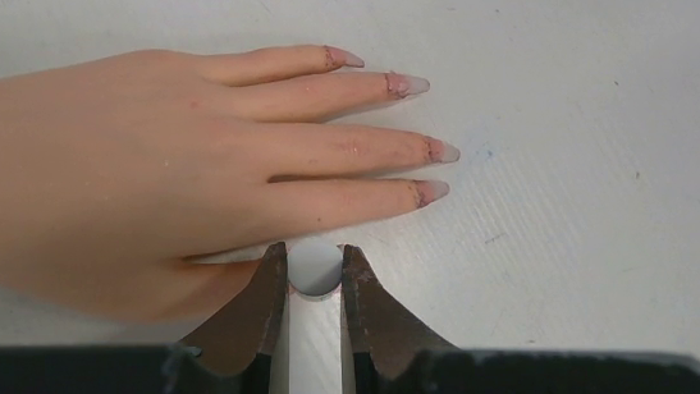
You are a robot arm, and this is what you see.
Side to side, the width of the small whitish round cap is about 1.3 cm.
